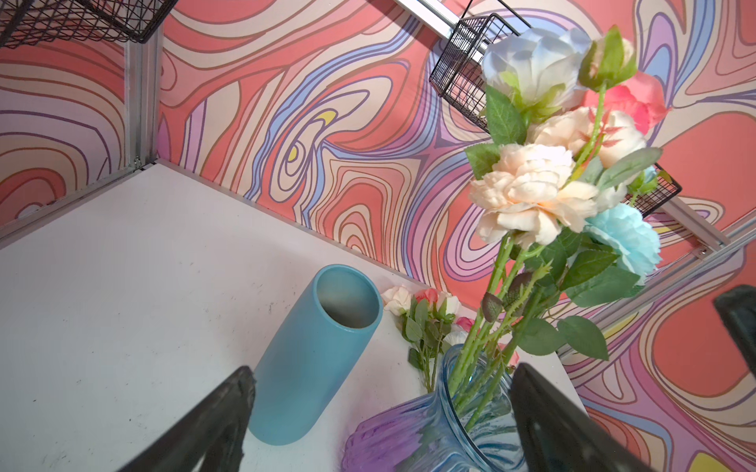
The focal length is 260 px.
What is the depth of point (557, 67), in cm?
19.3
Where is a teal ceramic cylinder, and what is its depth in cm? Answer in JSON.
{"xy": [321, 338], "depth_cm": 21.7}
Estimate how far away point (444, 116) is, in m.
0.517
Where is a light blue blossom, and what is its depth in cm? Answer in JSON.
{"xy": [618, 227], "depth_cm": 21.8}
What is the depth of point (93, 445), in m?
0.247
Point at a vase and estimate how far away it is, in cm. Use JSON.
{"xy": [413, 438], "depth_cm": 25.4}
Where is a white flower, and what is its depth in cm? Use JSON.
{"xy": [523, 199], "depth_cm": 16.9}
